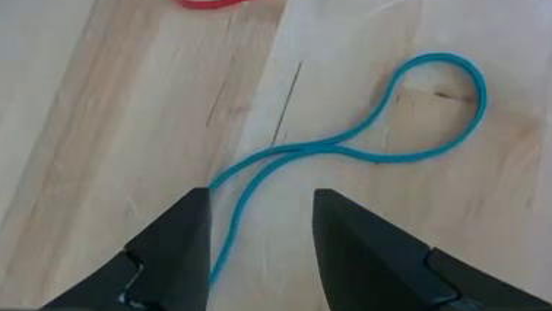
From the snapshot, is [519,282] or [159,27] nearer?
[519,282]

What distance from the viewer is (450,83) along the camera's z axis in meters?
0.16

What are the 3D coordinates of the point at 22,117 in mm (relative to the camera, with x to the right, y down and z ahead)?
(-94, -14, 167)

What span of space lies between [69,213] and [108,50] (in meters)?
0.06

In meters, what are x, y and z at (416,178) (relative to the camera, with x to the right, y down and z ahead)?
(0.042, 0.007, 0.151)

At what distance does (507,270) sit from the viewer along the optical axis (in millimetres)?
142

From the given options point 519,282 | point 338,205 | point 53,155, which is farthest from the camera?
point 53,155

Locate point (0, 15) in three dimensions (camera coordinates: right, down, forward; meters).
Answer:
(-0.113, -0.057, 0.181)

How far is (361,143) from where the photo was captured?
155 millimetres

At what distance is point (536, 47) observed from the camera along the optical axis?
16.0 centimetres

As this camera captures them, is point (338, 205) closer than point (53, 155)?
Yes

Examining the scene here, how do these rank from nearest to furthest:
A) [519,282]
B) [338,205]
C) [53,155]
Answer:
[338,205]
[519,282]
[53,155]

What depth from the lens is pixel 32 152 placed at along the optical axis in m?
0.16

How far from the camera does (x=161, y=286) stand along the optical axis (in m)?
0.06

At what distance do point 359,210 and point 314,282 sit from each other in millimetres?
55

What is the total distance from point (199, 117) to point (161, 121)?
1.4 centimetres

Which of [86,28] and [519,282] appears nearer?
[519,282]

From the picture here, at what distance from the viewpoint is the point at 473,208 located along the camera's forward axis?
0.15m

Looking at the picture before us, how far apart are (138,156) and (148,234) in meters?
0.09

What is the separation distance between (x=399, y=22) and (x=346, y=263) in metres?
0.11

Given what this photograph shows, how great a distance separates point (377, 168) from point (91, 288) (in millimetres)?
108

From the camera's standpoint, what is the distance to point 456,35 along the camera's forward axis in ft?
0.54

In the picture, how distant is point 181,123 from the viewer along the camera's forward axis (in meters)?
0.16
